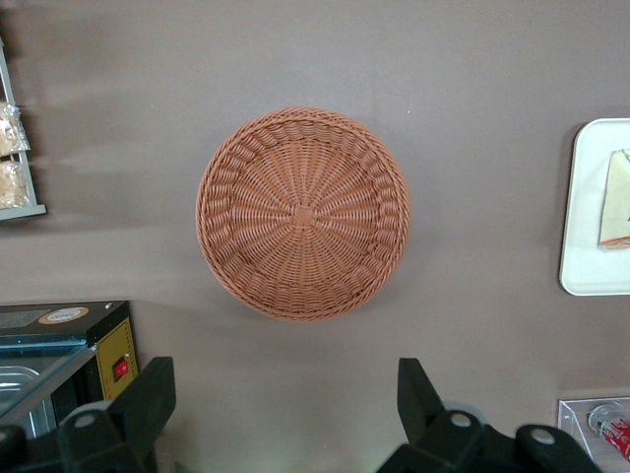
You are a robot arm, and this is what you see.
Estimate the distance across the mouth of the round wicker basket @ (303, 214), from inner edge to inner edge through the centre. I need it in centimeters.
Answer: 27.4
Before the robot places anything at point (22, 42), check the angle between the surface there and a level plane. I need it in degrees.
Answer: 0
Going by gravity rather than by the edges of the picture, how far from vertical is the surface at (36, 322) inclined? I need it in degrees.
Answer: 0
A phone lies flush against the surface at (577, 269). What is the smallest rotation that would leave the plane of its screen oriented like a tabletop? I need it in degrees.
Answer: 1
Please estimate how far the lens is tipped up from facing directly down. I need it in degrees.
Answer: 11
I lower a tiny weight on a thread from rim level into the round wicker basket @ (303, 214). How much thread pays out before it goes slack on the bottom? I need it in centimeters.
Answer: 4.4
